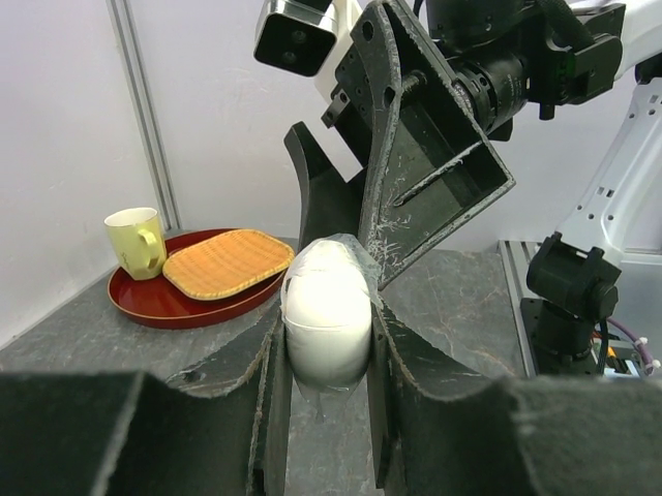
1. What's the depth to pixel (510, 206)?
764 millimeters.
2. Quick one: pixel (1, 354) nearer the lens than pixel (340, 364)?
No.
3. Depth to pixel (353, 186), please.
262 millimeters.
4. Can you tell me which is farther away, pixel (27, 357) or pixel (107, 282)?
Pixel (107, 282).
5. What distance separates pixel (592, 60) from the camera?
257 millimeters.
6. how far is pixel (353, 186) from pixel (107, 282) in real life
628 millimeters.
